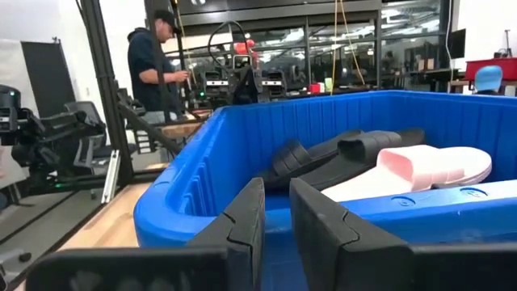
To pick up the black strap located at (292, 158), how wide is it across? -> Roughly 8.3 cm.
Find which of the bin located at (467, 213) and the pink slide located at (417, 166) lies farther from the camera. -> The pink slide.
What's the straight distance from the bin located at (467, 213) over to the black slide located at (359, 148)? -> Roughly 37.6 cm.
